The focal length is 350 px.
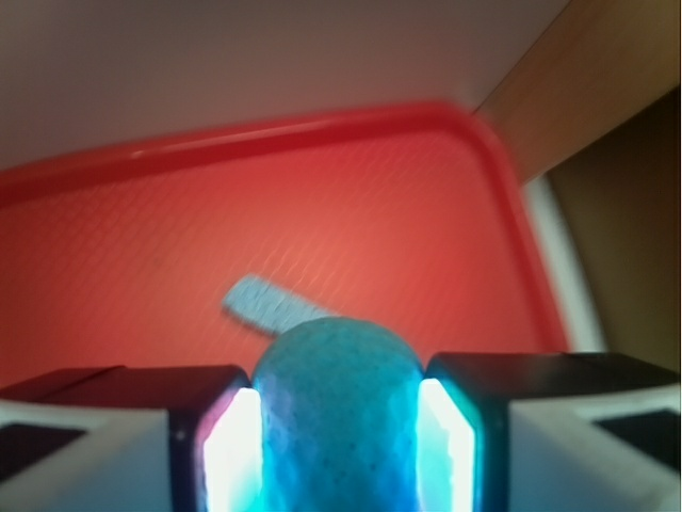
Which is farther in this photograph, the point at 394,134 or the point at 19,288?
the point at 394,134

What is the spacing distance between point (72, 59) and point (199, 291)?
151mm

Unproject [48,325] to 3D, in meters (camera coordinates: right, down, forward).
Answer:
(-0.176, 0.041, 0.213)

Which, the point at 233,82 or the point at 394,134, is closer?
the point at 233,82

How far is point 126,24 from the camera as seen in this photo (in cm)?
16.5

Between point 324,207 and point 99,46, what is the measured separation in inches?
6.46

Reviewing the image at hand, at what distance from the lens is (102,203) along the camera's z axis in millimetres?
234

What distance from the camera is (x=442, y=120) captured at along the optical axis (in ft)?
0.925

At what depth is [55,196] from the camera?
0.230 meters

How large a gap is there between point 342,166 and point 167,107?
5.00 inches

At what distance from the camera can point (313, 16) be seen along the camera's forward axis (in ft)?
0.615

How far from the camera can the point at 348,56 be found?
220 millimetres

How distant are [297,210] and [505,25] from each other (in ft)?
0.602

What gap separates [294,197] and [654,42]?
0.749 ft

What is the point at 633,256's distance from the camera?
238mm

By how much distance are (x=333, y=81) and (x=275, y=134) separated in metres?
0.055

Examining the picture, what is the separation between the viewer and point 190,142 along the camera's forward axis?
24.2cm

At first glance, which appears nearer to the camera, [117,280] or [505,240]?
[117,280]

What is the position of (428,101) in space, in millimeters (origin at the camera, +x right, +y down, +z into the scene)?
(84, -128, 278)

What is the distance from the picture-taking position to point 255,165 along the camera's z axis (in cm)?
25.7

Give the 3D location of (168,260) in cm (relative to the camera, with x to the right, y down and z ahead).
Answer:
(-10.4, 0.0, 23.4)
